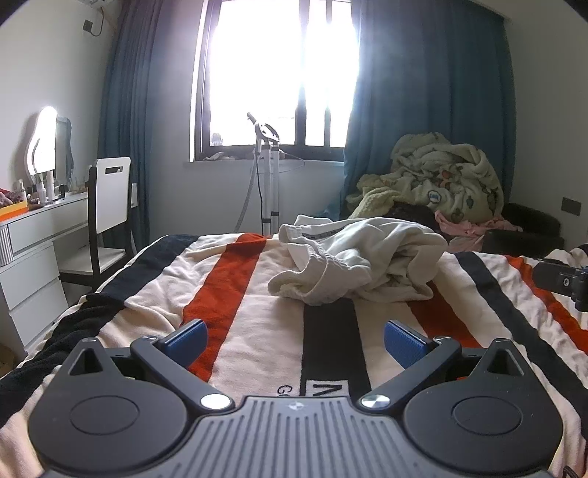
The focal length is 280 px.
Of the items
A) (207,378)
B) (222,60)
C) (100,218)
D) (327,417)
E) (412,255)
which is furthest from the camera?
(222,60)

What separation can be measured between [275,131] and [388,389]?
1.77m

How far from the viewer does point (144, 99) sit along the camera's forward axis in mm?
1527

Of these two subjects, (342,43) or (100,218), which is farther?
(342,43)

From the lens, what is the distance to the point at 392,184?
4.867 ft

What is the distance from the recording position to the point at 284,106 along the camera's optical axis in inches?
68.41

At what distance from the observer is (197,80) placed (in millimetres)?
1605

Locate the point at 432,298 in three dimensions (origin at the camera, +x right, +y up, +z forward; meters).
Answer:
(0.254, -0.076, 0.461)

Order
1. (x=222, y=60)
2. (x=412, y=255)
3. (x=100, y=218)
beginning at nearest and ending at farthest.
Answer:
(x=412, y=255) < (x=100, y=218) < (x=222, y=60)

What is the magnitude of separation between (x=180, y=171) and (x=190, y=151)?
15.5cm

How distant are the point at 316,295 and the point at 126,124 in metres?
1.99

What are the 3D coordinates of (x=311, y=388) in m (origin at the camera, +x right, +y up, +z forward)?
(0.018, -0.151, 0.288)

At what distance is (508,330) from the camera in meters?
0.39

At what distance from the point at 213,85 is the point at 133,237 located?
1.26 m

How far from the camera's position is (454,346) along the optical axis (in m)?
0.08

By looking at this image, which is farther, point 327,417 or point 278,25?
point 278,25

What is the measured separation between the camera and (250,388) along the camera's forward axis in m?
0.29

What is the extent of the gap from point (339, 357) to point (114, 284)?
1.332ft

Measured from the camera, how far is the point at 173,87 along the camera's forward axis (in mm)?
1563

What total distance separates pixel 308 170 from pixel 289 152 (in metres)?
0.22

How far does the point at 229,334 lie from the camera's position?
1.236 feet

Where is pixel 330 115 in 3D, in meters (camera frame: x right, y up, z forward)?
(0.246, 0.981, 1.719)

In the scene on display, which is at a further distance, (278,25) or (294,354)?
(278,25)
